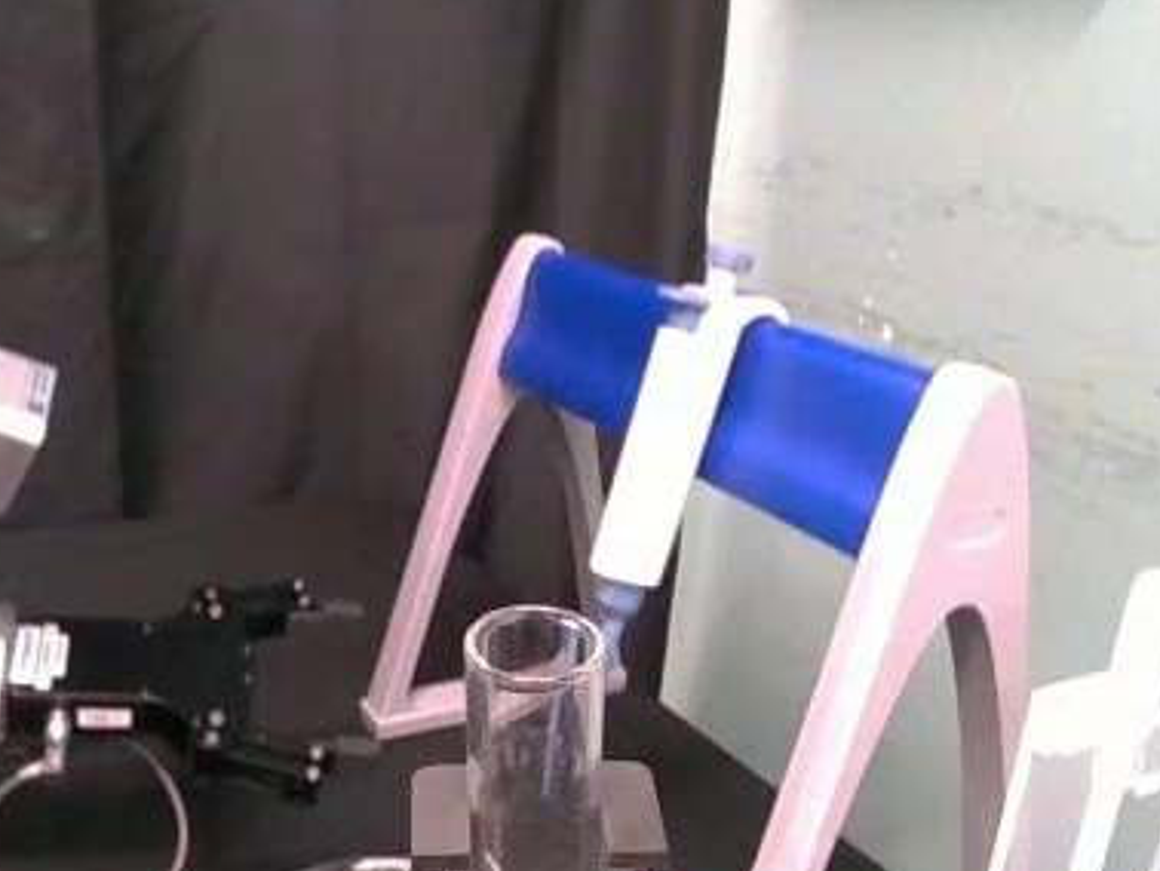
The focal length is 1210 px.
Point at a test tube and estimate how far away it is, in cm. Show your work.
Pixel: (538, 768)
Edges: (470, 828), (602, 825)
Apparent size = √((602 − 470)² + (828 − 825)²) = 132 px
Physical size ≈ 1.6 cm
Distance from the camera = focal length × physical size / apparent size = 1210 × 1.6 / 132 = 14.7 cm
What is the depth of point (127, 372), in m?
0.907
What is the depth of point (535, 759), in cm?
14.0
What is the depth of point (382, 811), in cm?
59.9
